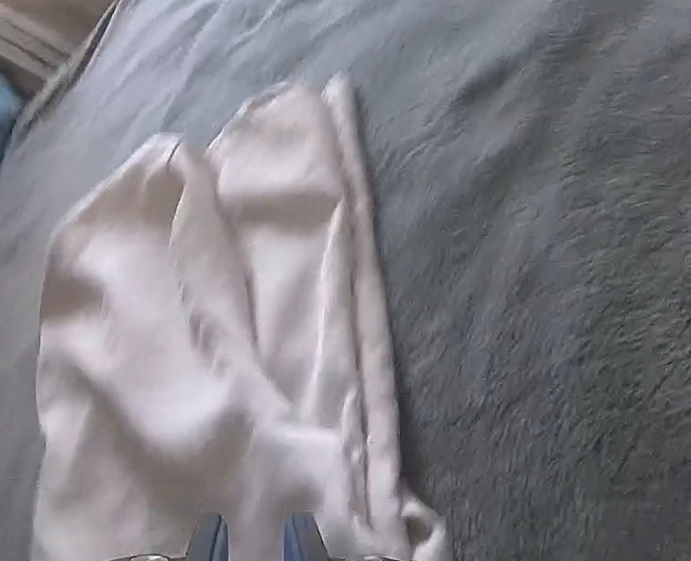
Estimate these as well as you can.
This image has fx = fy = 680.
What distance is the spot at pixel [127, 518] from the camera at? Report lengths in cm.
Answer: approx. 24.5 cm
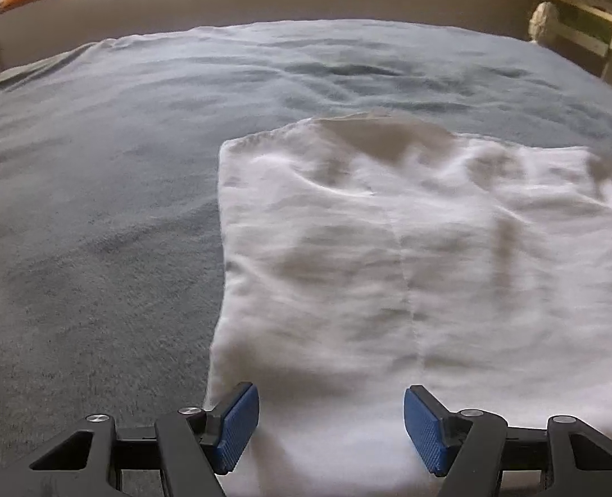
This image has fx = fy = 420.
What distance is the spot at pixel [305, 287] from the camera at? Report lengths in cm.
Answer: approx. 20.3 cm
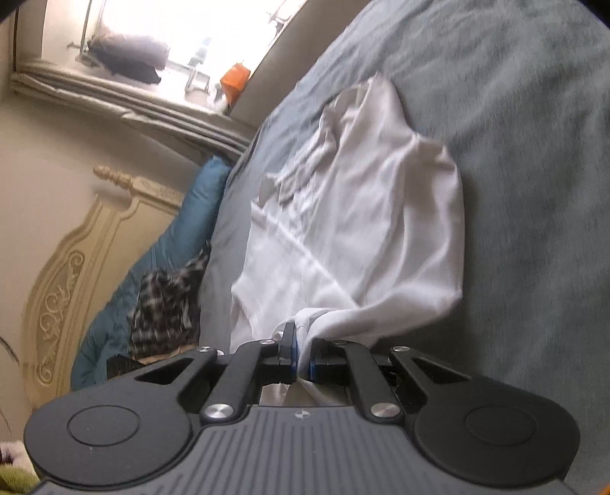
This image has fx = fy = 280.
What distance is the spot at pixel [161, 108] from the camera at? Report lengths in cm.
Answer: approx. 145.1 cm
